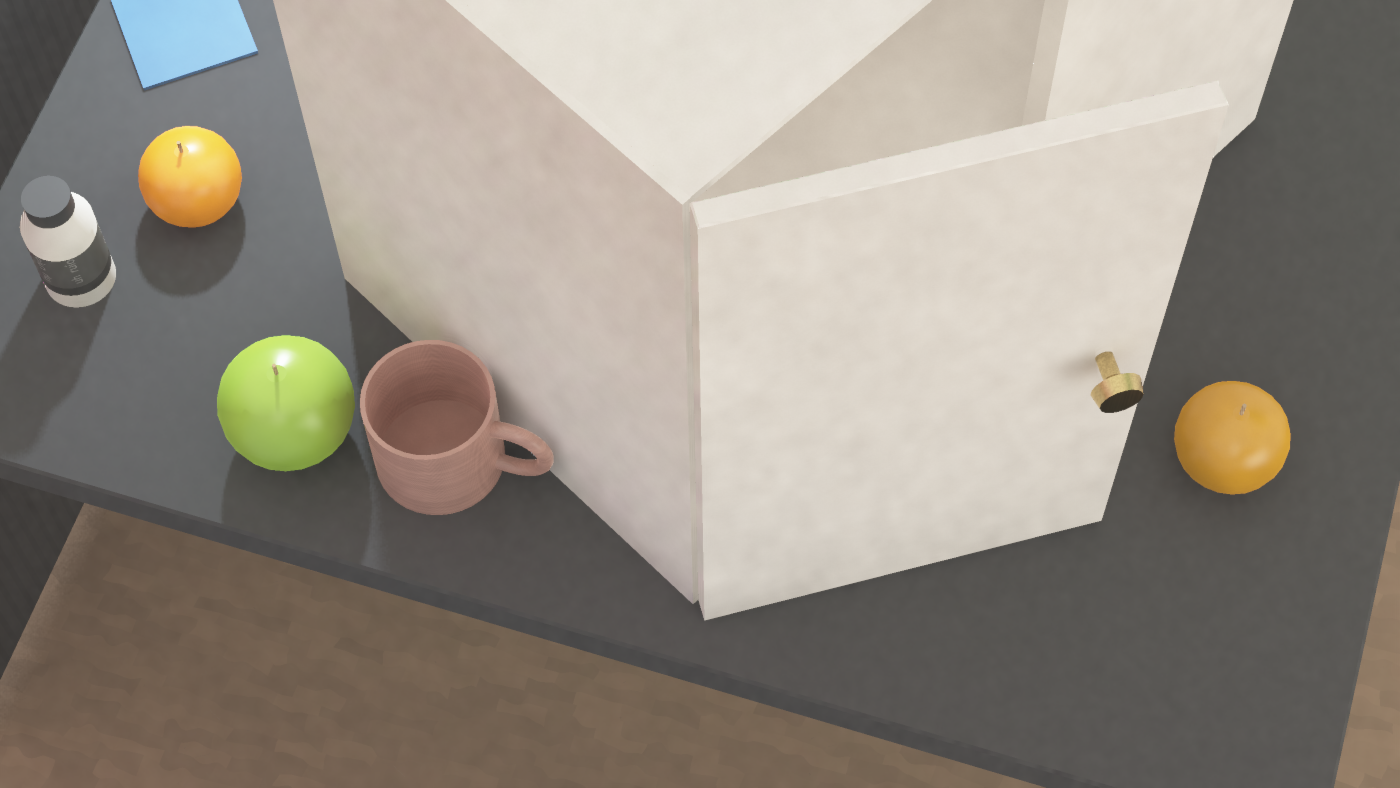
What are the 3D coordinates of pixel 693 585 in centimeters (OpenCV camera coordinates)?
(-0.4, 11.3, 152.5)

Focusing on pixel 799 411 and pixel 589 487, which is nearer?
pixel 799 411

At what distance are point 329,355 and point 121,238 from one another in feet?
0.660

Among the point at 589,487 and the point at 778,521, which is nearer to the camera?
the point at 778,521

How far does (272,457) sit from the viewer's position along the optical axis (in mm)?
1546

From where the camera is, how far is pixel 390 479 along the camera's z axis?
1554mm

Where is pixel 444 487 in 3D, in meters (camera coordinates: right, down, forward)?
(-0.153, 0.056, 1.545)

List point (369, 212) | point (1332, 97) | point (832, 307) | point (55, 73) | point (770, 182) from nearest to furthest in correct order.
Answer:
point (832, 307) < point (770, 182) < point (369, 212) < point (1332, 97) < point (55, 73)

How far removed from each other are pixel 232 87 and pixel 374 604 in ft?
2.060

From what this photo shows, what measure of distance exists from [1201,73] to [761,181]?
1.002 ft

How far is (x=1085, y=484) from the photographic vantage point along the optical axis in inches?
59.59

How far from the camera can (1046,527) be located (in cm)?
155.5

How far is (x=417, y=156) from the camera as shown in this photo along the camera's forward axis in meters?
1.383

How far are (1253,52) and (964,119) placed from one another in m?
0.261

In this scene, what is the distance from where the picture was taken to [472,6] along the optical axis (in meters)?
1.201

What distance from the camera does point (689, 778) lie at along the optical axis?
2145 mm

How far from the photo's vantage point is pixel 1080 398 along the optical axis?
1.407 meters

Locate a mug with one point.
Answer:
[438, 418]
